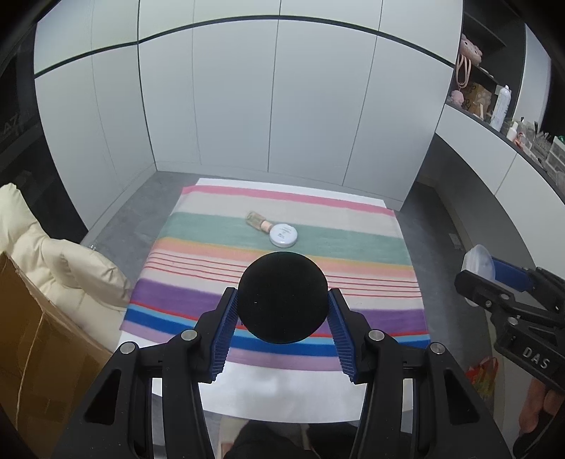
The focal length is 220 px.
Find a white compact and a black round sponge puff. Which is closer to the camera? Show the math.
White compact: at (283, 234), depth: about 43.8 cm
Black round sponge puff: at (283, 289), depth: about 11.5 cm
Depths: 11.5 < 43.8
Closer to the camera: black round sponge puff
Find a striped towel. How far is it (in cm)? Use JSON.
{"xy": [201, 254], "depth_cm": 40.9}
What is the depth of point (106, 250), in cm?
91.3
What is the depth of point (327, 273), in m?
0.40
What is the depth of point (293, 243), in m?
0.44
